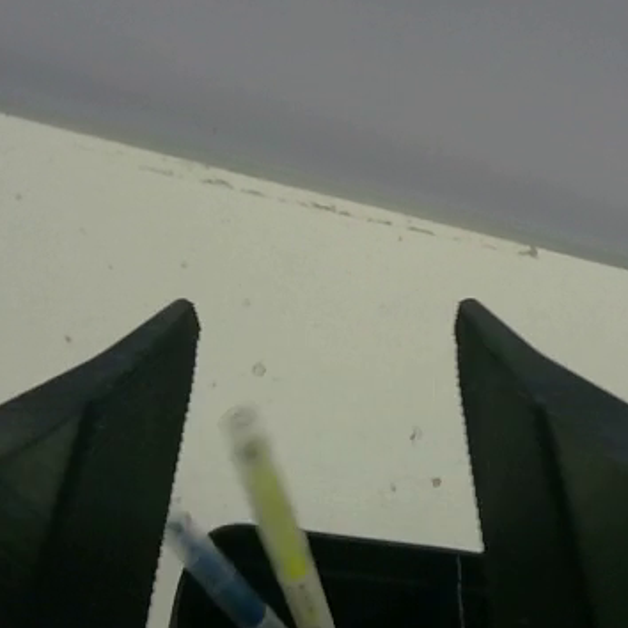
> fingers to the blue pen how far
8.1 cm
